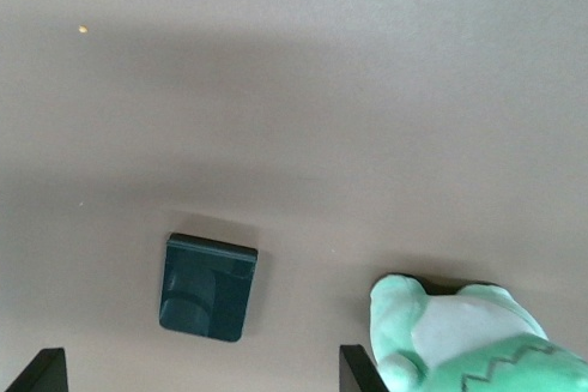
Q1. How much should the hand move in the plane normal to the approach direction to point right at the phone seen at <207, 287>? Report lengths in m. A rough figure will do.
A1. The gripper should go 0.01 m to the left and 0.05 m down.

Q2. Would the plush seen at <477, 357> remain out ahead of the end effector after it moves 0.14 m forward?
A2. no

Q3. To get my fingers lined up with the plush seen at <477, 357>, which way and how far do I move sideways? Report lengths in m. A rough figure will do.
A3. It's 0.14 m to the right.

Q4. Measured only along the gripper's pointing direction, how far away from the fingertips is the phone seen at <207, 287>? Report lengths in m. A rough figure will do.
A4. I'd say 0.20 m.

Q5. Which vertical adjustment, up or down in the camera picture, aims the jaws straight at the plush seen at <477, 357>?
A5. It's down.

